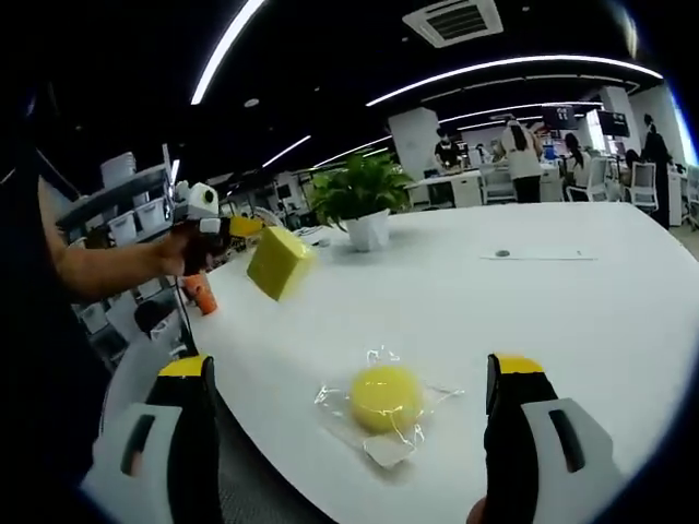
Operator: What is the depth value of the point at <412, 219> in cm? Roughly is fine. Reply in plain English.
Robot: It's roughly 107 centimeters from the lens.
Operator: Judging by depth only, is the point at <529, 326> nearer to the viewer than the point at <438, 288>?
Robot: Yes
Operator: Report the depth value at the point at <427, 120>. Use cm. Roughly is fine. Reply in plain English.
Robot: I'd estimate 453 centimeters.
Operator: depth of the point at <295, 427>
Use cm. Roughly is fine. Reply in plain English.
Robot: The depth is 23 centimeters.
